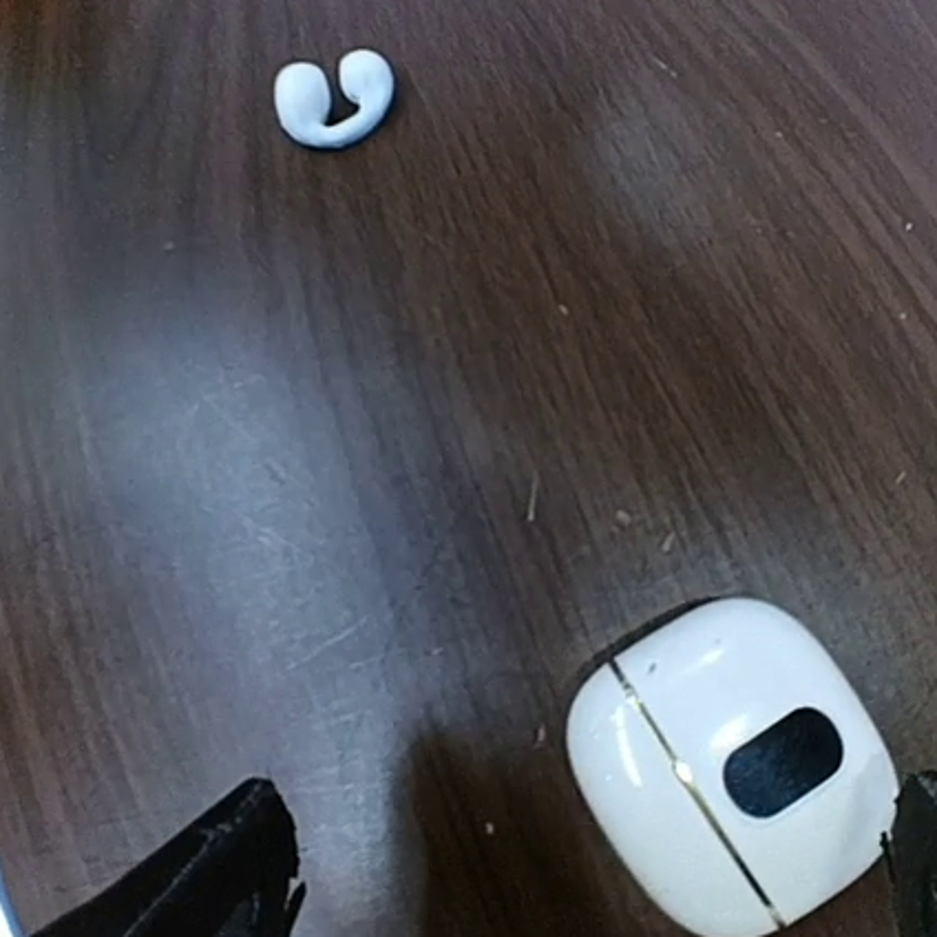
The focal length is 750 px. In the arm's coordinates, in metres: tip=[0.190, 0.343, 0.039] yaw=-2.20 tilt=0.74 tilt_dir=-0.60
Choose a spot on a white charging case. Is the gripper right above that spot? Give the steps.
White charging case: pixel (730, 761)
Spot straight below the gripper: (594, 819)
Offset right in the image: about 0.020 m
Offset up in the image: about 0.008 m
Image right, in the arm's axes = (cos(yaw), sin(yaw)) = (cos(-2.20), sin(-2.20)) = (-0.589, -0.808)
Image up, in the arm's axes = (-sin(yaw), cos(yaw)) = (0.808, -0.589)
Move = offset right * image right + offset up * image up = 0.020 * (-0.589, -0.808) + 0.008 * (0.808, -0.589) = (-0.005, -0.021) m
New position = tip + move = (0.190, 0.343) + (-0.005, -0.021) = (0.185, 0.322) m
Distance to move = sqrt((-0.005)^2 + (-0.021)^2) = 0.022 m
Lined up (within 0.02 m)? 0.022 >= 0.02, so no
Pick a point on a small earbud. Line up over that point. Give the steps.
Small earbud: pixel (365, 76)
Spot straight below the gripper: (594, 819)
Offset right in the image: about -0.051 m
Offset up in the image: about 0.151 m
Image right, in the arm's axes = (cos(yaw), sin(yaw)) = (cos(-2.20), sin(-2.20)) = (-0.589, -0.808)
Image up, in the arm's axes = (-sin(yaw), cos(yaw)) = (0.808, -0.589)
Move = offset right * image right + offset up * image up = -0.051 * (-0.589, -0.808) + 0.151 * (0.808, -0.589) = (0.152, -0.048) m
New position = tip + move = (0.190, 0.343) + (0.152, -0.048) = (0.342, 0.295) m
Distance to move = sqrt(0.152^2 + (-0.048)^2) = 0.159 m
Lined up already (within 0.02 m)? 0.159 >= 0.02, so no
